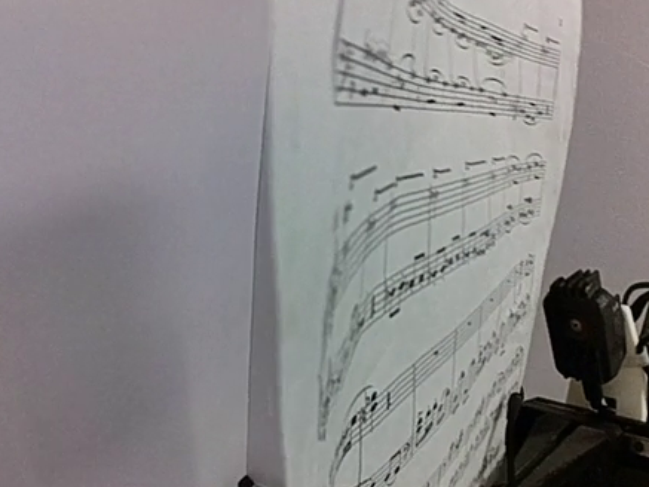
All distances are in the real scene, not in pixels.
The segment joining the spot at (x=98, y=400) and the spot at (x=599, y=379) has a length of 0.552m.
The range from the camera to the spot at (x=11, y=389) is 0.439m.
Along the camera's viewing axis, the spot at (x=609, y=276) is 0.619m out.
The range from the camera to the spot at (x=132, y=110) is 0.547m.
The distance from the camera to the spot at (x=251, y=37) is 0.732m.
